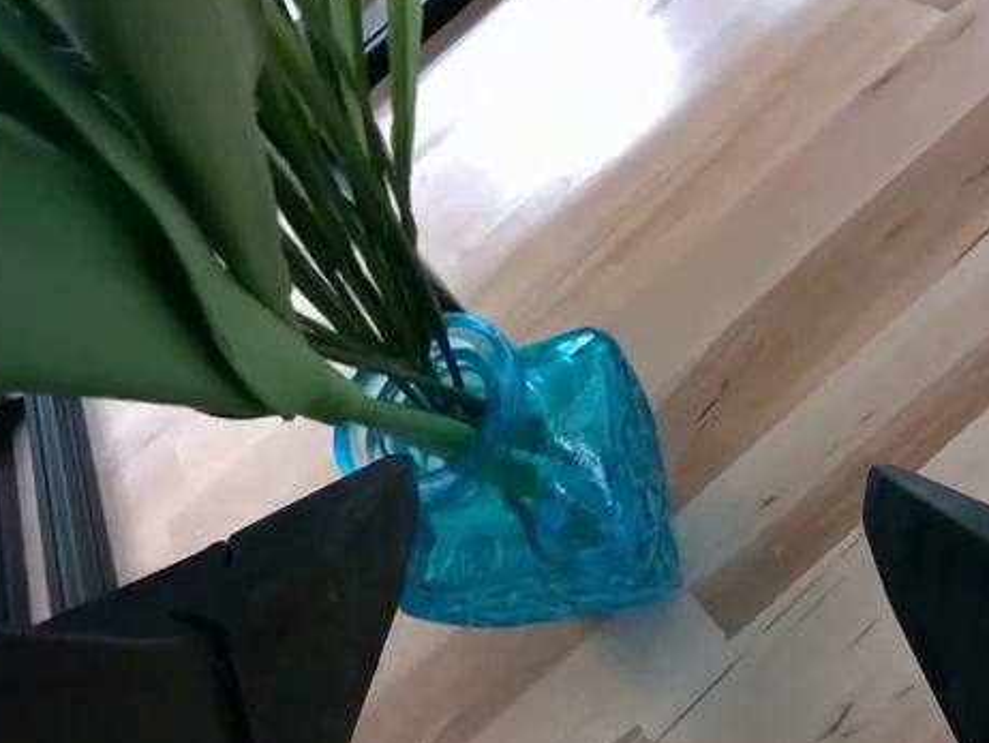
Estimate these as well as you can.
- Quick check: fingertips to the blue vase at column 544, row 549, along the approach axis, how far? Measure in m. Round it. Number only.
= 0.05
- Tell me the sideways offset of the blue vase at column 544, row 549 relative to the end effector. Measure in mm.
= left 21
